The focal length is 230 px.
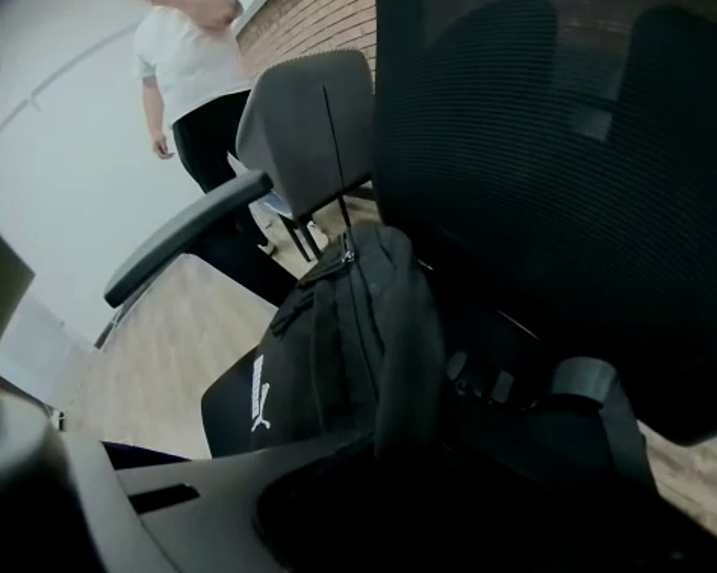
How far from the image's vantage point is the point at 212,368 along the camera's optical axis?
106.6 centimetres

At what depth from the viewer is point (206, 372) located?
1063mm

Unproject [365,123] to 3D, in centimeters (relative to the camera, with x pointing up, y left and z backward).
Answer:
(47.3, -0.1, -60.9)

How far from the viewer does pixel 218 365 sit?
41.91 inches

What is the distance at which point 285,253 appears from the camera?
137.8 cm

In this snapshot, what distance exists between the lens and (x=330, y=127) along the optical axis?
0.563m

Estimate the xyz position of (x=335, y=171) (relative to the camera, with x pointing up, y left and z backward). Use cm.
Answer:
(33.9, 7.7, -66.4)

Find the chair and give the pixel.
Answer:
(604, 164)

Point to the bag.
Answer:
(318, 368)

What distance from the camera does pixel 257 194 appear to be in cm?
24.9

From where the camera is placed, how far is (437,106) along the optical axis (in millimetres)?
162

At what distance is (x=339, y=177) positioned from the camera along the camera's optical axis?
68.6 cm
